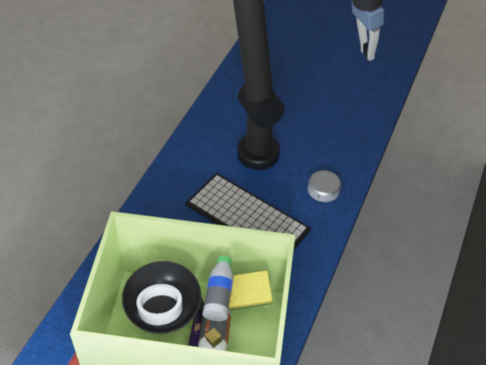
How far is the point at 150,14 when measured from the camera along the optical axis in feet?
12.184

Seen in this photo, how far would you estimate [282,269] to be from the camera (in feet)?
5.369

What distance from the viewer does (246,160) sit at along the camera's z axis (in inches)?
76.46

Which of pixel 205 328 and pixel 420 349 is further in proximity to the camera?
pixel 420 349

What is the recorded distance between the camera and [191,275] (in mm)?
1514

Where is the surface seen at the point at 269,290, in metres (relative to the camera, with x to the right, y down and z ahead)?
(0.055, 0.226, 1.527)

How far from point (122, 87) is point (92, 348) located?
2.089 metres

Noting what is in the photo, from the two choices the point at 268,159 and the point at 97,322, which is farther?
the point at 268,159

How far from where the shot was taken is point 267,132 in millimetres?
1891

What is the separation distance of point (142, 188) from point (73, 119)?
4.636ft

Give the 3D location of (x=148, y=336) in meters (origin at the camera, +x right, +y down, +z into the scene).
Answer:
(-0.211, 0.343, 1.627)

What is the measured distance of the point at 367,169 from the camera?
1.970m

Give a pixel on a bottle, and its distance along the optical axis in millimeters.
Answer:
(219, 290), 1472 millimeters

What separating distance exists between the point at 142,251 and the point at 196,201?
0.833 ft

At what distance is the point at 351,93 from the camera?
2.169 meters

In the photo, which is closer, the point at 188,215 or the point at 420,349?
the point at 188,215

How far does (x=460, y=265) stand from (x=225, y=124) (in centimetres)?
101.4

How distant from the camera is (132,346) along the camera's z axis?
138.7 centimetres
